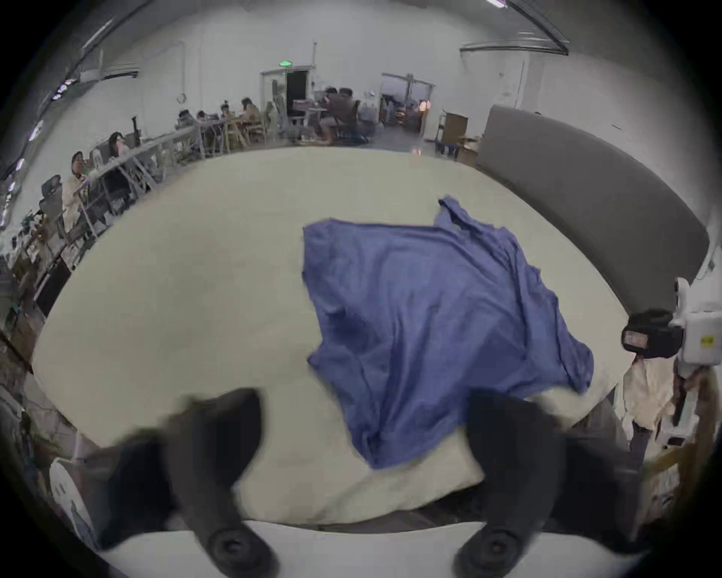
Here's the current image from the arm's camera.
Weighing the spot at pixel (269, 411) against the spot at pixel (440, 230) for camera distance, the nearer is the spot at pixel (269, 411).
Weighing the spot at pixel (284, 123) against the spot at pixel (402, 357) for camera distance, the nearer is the spot at pixel (402, 357).
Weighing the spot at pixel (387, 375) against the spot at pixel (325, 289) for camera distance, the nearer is the spot at pixel (387, 375).
